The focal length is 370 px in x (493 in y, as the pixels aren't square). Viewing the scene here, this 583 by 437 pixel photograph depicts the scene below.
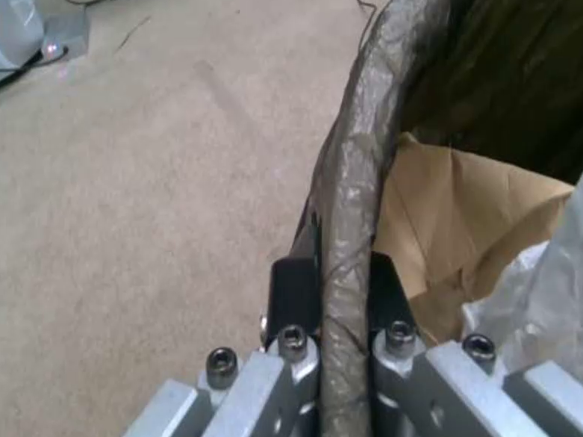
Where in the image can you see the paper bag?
(459, 225)

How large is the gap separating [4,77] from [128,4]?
0.516 m

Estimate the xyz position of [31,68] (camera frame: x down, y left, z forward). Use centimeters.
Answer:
(-37.4, 86.4, 122.0)

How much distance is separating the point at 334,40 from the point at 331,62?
0.104m

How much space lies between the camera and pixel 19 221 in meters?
0.813

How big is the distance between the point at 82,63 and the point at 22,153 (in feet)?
1.214

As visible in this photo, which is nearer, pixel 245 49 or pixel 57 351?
pixel 57 351

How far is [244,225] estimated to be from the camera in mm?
755

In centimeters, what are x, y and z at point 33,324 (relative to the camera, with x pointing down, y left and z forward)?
(14.5, 47.0, 65.6)

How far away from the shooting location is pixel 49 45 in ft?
4.056

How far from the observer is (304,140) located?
0.894m

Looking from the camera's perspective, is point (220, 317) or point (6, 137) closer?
point (220, 317)

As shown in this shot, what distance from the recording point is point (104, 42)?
129.6 centimetres

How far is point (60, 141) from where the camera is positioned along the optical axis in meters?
0.975

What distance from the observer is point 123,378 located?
58.3 cm

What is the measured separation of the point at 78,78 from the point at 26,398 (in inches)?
33.16

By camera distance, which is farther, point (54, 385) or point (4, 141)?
point (4, 141)

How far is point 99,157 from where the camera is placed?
0.924 m
